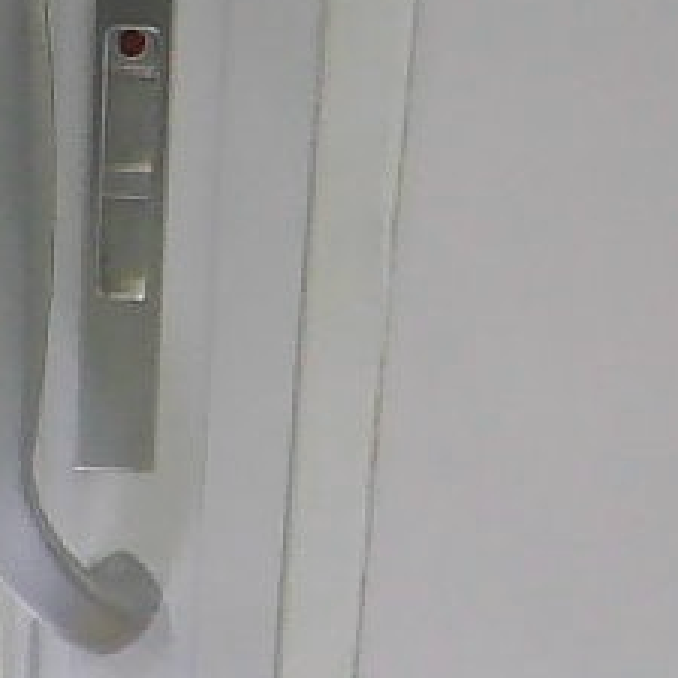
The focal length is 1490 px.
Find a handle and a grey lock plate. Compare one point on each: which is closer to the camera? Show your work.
Handle: pixel (13, 194), depth ≈ 43.9 cm
Grey lock plate: pixel (128, 131), depth ≈ 49.8 cm
Depths: 43.9 < 49.8
Answer: handle
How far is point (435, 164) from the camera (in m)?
0.499
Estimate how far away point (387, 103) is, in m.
0.489
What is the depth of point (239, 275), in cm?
50.5
